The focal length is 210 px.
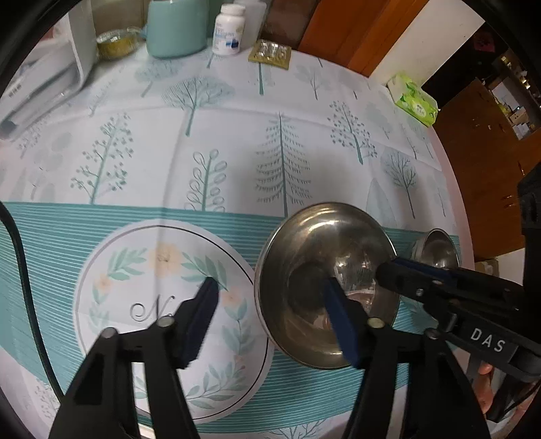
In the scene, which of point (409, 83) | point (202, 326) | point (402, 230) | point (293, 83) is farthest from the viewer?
point (409, 83)

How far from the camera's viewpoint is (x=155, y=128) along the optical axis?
0.644ft

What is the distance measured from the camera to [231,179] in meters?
0.202

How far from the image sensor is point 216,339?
159 millimetres

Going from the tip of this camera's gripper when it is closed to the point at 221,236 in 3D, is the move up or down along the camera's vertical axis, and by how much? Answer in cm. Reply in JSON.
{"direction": "up", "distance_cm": 2.8}

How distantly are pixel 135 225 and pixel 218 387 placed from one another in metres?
0.169

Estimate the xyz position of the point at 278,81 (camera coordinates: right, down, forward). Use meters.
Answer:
(0.014, -0.231, 0.267)

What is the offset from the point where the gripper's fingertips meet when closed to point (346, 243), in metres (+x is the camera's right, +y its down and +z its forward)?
(0.057, -0.024, 0.016)

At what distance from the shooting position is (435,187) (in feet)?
1.007

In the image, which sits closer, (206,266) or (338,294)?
(338,294)

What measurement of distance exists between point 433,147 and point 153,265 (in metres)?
0.587

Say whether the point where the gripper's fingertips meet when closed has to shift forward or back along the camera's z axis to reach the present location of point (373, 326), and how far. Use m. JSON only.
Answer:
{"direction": "back", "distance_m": 0.061}

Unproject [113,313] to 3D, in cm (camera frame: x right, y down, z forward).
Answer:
(-14.3, 7.7, 13.8)

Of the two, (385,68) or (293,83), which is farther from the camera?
(385,68)

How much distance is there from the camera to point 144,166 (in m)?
0.182

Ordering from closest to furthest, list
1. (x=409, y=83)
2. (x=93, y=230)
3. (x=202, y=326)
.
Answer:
(x=202, y=326) → (x=93, y=230) → (x=409, y=83)

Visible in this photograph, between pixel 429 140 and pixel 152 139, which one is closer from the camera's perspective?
pixel 152 139

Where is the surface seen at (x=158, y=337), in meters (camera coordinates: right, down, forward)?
(-0.042, 0.041, 0.063)

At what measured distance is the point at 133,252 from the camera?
6.28 inches

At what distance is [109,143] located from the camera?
177 millimetres

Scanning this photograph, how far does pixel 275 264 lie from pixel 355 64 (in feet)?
1.664

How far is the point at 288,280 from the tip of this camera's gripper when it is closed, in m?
0.013

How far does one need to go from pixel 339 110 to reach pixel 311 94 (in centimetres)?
5.2

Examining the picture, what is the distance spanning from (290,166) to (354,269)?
13.2cm

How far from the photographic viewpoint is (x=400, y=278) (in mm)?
117

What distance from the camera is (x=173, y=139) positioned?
19.8 cm
